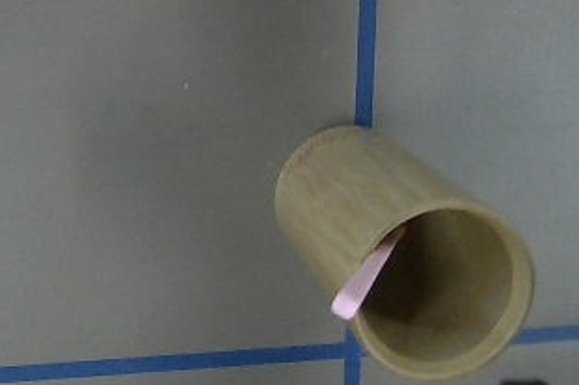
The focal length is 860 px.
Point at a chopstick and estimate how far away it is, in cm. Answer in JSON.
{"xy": [367, 276], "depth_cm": 36.5}
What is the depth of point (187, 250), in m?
0.48
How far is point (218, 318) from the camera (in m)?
0.49
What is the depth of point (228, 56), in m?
0.46
